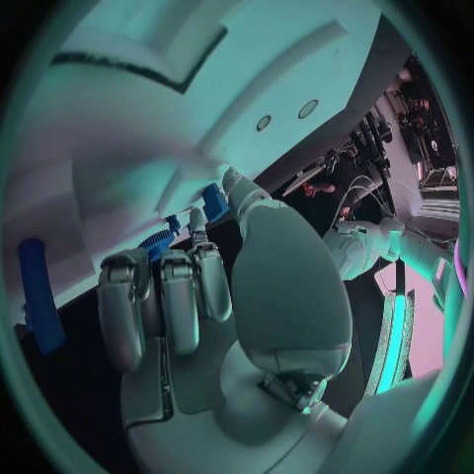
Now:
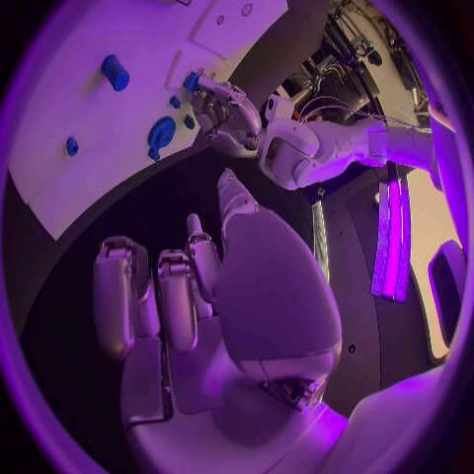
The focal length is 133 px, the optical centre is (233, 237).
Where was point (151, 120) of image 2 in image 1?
[139, 239]
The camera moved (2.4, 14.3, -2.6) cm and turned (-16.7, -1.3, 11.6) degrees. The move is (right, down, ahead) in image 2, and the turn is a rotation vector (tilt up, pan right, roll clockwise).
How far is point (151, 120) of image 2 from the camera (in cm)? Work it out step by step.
In image 1: (139, 239)
Lens distortion: too large to triangulate
Estimated depth: about 16.8 cm
